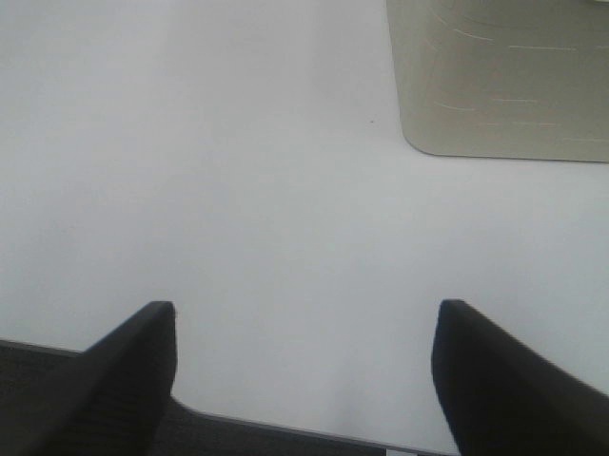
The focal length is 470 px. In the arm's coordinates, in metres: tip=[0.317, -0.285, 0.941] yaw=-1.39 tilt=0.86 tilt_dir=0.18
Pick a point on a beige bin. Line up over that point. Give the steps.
Beige bin: at (501, 78)
Going straight down, the gripper lands at: (299, 416)
Gap right in the picture ≈ 0.148 m
Gap up in the picture ≈ 0.220 m
Picture right, in the arm's axes = (cos(yaw), sin(yaw)) = (cos(-1.39), sin(-1.39)) = (0.180, -0.984)
Picture up, in the arm's axes = (-sin(yaw), cos(yaw)) = (0.984, 0.180)
Move = gap right × picture right + gap up × picture up = 0.148 × (0.180, -0.984) + 0.220 × (0.984, 0.180) = (0.243, -0.106) m
Goal = tip + move = (0.317, -0.285) + (0.243, -0.106) = (0.560, -0.391) m
Distance to move = √(0.243² + (-0.106)²) = 0.265 m
Lined up before moving (within 0.02 m)? 0.265 ≥ 0.02, so no
